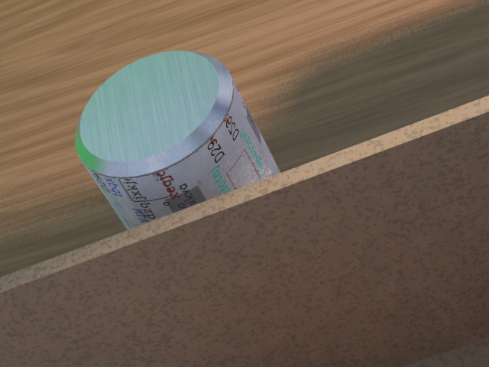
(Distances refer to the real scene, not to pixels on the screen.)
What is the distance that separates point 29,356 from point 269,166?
0.119m

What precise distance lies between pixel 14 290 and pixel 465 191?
0.162m

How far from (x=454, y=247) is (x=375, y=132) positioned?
0.151 meters

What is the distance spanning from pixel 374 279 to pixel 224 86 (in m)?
0.091

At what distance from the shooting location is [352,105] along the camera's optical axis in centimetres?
61.7

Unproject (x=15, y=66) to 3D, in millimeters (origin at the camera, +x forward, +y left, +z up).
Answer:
(745, 136, 69)

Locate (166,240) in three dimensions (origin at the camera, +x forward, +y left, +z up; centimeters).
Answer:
(43.3, 2.7, -2.0)

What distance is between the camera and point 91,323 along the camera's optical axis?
45.7 cm

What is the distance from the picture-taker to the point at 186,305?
458 millimetres

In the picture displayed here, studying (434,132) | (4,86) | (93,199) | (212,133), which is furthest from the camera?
(4,86)

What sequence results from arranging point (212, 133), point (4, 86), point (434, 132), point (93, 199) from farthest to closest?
1. point (4, 86)
2. point (93, 199)
3. point (212, 133)
4. point (434, 132)

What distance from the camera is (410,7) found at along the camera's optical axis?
2.133 ft

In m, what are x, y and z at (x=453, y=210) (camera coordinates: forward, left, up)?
(0.442, -0.074, -0.010)

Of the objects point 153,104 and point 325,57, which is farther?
point 325,57

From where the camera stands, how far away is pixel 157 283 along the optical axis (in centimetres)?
44.7

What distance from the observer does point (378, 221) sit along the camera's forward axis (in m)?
0.441

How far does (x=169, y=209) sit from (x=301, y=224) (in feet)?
0.193

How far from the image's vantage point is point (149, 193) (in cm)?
46.4

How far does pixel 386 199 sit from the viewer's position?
0.434 meters

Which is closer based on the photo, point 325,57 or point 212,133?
point 212,133

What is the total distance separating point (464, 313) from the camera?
1.585 ft

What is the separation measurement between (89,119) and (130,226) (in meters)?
0.045
